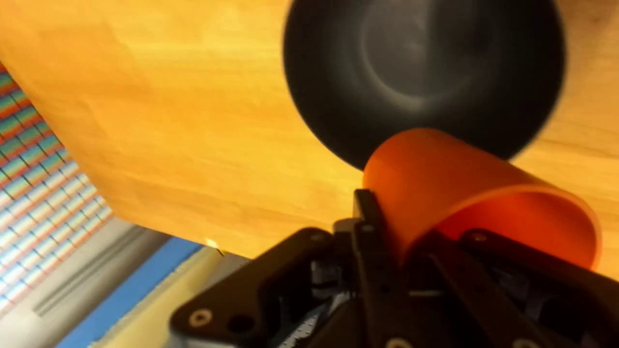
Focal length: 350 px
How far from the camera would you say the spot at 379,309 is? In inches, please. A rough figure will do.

Approximately 3 in.

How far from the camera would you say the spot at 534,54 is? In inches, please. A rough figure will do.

Approximately 8 in.

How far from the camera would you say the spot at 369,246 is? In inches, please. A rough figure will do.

Approximately 4 in.

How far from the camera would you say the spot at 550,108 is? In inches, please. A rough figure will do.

Approximately 8 in.

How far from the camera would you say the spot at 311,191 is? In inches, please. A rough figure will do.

Approximately 17 in.

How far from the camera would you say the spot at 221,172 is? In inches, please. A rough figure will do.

Approximately 19 in.

